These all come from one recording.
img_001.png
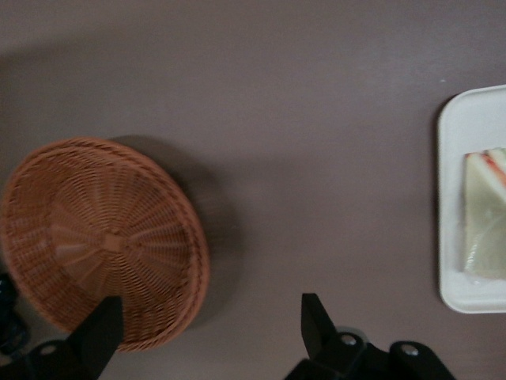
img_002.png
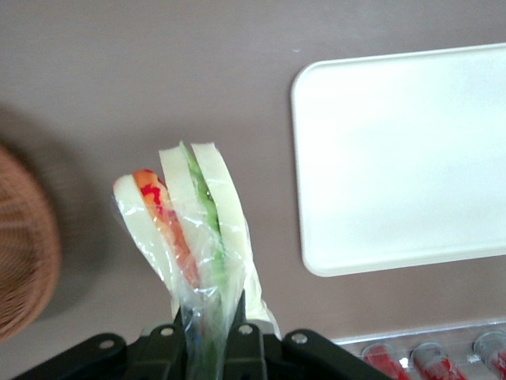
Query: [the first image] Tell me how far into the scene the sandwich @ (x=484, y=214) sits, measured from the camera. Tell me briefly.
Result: Maybe 352 millimetres.
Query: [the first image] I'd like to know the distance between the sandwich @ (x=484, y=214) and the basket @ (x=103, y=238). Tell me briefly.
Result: About 484 millimetres.
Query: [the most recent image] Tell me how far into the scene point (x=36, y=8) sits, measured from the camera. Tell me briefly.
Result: 341 millimetres, roughly.
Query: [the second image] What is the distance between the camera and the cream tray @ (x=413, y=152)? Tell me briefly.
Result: I'd say 400 millimetres.
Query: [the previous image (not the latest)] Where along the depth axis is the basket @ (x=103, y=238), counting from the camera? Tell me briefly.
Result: The depth is 426 millimetres.
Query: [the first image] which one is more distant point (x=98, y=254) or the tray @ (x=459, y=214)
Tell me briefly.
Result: Point (x=98, y=254) lies farther out.
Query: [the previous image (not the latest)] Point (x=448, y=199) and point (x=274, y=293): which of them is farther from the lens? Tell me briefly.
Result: That would be point (x=274, y=293).
